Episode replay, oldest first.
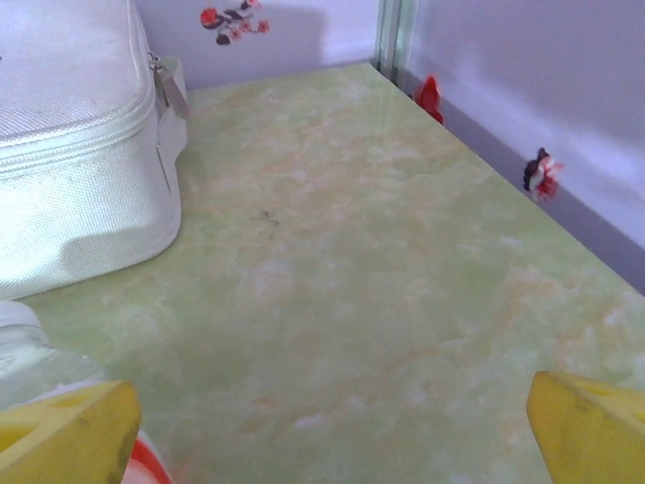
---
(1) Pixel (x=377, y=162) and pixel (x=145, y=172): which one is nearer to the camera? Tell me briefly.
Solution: Closer: pixel (x=145, y=172)
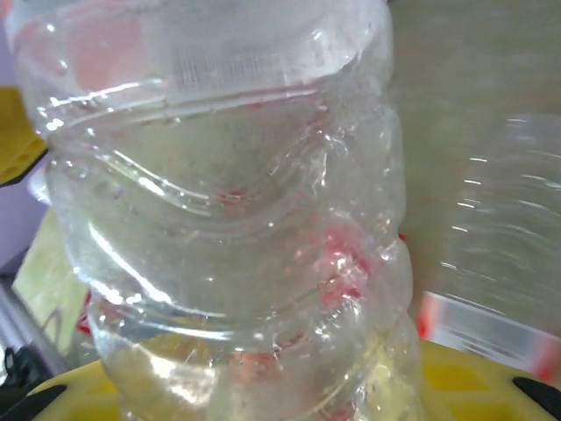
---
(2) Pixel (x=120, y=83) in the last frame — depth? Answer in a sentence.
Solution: I'd estimate 26.9 cm.
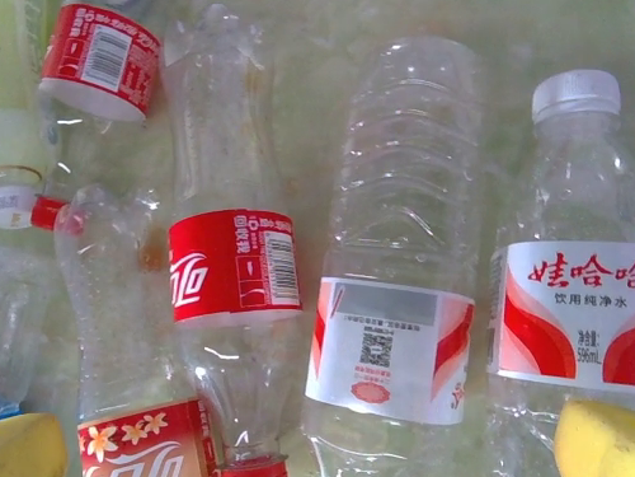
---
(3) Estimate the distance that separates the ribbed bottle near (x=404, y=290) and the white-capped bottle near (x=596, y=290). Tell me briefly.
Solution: Around 6.4 cm.
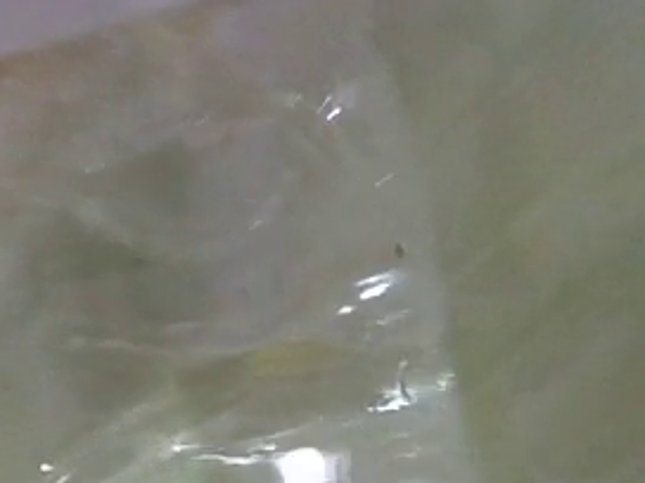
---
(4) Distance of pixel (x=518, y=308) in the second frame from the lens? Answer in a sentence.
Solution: It's about 20.4 cm away.
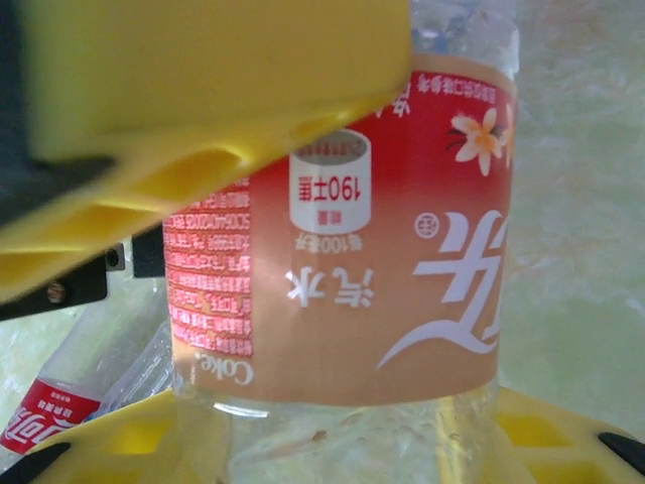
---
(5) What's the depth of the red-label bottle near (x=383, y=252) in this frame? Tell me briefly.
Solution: Estimated at 5.5 cm.
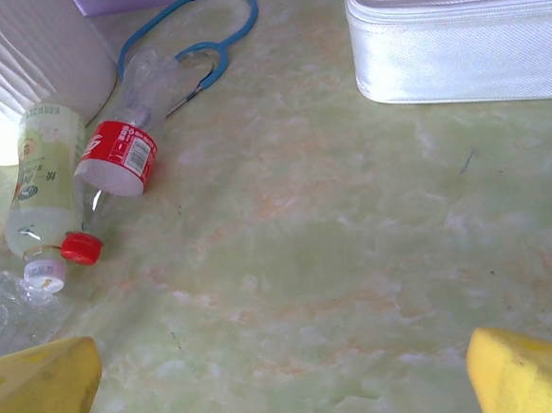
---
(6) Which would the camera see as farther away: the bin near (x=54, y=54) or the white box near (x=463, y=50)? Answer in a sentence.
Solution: The bin, it's more distant.
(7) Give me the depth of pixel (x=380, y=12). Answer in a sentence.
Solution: It's 27.2 cm away.
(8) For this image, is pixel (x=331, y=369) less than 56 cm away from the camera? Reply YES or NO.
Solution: YES.
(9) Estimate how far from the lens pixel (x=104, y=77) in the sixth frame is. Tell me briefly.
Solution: Close to 46.2 cm.
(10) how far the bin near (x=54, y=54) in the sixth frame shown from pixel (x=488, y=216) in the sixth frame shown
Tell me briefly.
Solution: About 43.6 cm apart.
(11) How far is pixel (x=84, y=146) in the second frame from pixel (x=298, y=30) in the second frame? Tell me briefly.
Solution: About 19.9 cm.
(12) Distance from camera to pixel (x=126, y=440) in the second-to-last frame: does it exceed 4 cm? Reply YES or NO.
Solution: YES.
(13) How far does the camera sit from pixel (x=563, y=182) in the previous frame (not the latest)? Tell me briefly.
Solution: Approximately 25.3 cm.
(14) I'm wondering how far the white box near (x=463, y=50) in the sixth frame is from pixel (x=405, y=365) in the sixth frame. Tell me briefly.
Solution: About 22.8 cm, straight-line.
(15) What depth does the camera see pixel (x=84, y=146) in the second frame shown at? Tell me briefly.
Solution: About 25.9 cm.
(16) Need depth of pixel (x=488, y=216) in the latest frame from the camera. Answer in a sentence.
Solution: That's 26.0 cm.
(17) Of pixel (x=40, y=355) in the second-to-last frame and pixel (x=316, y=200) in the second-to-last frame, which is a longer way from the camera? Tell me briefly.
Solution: Farther: pixel (x=40, y=355) in the second-to-last frame
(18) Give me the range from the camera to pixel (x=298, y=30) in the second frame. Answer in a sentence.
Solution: The camera is 29.2 cm from pixel (x=298, y=30) in the second frame.
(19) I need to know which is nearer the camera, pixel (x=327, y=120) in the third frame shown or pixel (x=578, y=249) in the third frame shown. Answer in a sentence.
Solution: Pixel (x=578, y=249) in the third frame shown is nearer.
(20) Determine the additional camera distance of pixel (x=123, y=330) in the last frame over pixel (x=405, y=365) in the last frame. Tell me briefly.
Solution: 6.8 cm, approximately.
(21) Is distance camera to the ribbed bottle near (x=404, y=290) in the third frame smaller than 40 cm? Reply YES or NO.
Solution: YES.
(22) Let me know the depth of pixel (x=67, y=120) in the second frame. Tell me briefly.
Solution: Maybe 26.4 cm.
